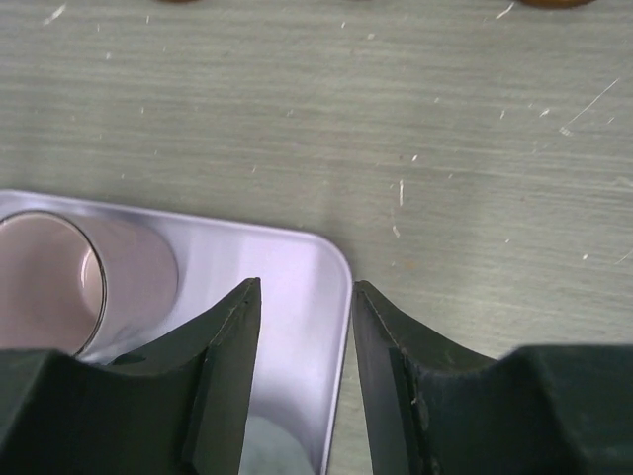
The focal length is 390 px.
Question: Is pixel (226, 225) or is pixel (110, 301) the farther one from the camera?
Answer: Pixel (226, 225)

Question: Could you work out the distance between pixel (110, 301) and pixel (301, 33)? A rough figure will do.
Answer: About 219 millimeters

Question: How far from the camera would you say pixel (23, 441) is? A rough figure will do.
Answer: About 33 millimeters

